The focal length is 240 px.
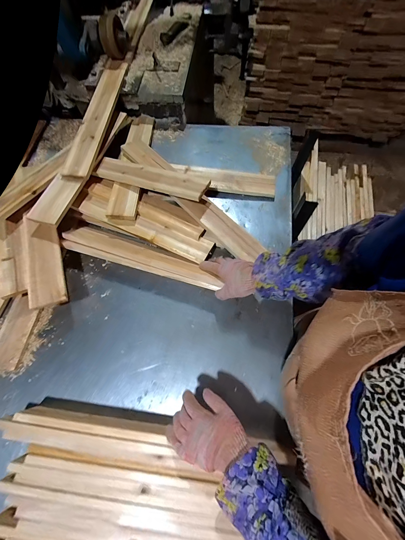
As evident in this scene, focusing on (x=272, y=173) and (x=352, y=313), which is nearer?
(x=352, y=313)

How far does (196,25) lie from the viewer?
3.226ft

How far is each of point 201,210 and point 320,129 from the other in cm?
137.6

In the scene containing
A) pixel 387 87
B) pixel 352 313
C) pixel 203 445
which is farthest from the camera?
pixel 387 87

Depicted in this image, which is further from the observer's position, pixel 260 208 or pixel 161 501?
pixel 260 208

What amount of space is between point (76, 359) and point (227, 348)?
38.0 centimetres

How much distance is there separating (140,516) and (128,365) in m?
0.272

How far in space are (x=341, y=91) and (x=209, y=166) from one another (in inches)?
44.11

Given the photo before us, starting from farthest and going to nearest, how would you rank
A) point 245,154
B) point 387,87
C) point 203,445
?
point 387,87
point 245,154
point 203,445

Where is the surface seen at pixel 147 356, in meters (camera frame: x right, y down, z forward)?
(-0.139, 0.218, 0.598)

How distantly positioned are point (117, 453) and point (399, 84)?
1940 millimetres

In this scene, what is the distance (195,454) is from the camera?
0.393 metres

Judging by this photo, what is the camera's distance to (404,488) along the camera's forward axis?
0.524 feet

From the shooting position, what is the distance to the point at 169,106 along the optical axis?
0.848 m

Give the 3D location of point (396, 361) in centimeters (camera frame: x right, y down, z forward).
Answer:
(14.3, 6.7, 17.5)

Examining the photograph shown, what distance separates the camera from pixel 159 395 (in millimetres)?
555

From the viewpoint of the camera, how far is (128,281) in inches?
26.28

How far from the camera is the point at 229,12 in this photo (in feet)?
3.354

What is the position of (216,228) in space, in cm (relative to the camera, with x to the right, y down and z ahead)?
(4.0, -11.6, 65.9)

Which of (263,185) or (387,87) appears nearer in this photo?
(263,185)

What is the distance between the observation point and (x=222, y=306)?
0.627 metres

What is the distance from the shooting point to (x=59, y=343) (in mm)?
612

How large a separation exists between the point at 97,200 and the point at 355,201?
939 millimetres
